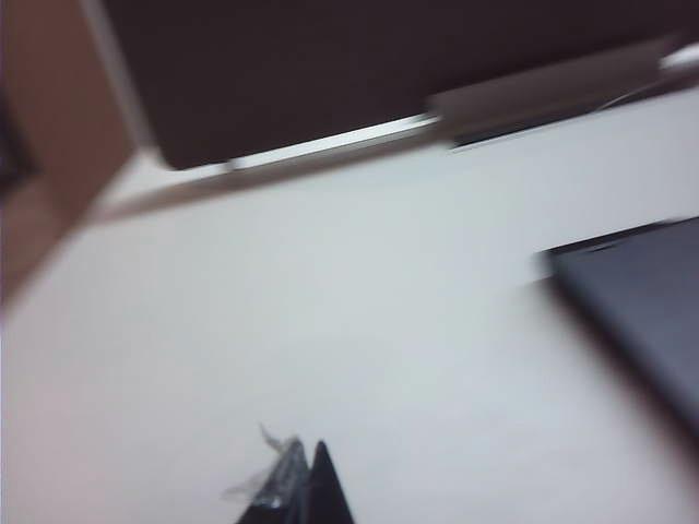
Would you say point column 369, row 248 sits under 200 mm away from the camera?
No.
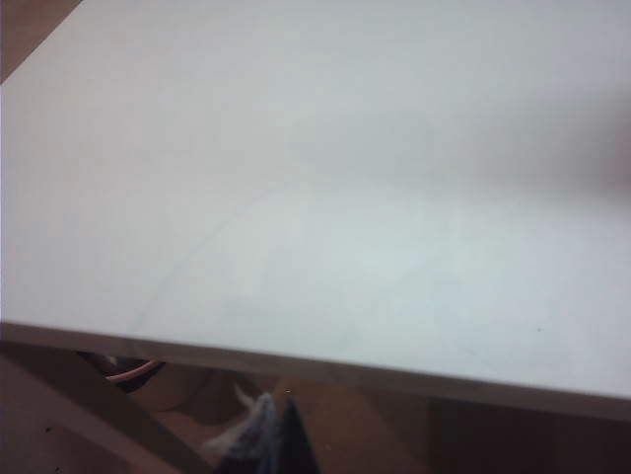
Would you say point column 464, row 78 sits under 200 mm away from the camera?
No.
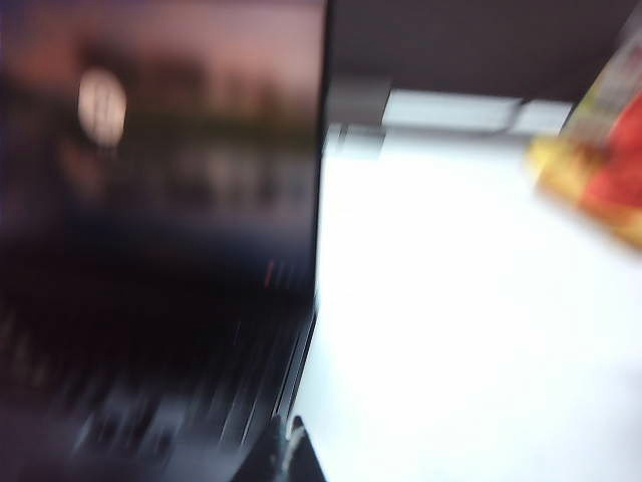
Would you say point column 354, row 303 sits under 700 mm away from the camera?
Yes.
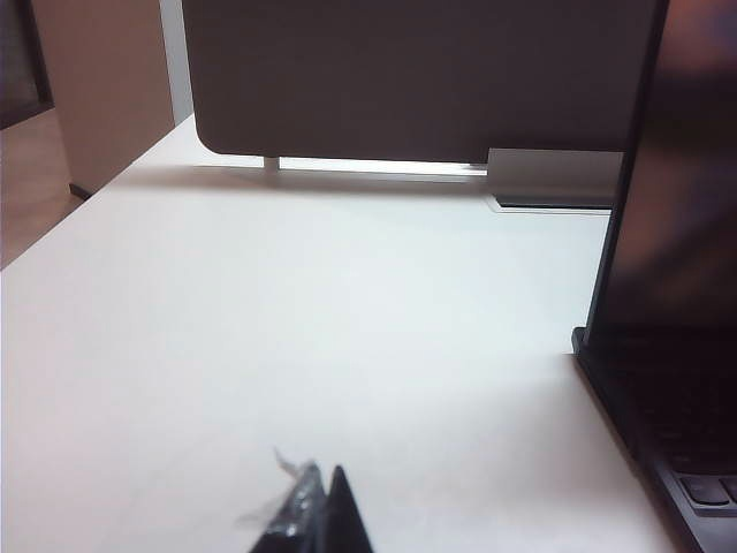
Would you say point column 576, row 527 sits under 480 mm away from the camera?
Yes.
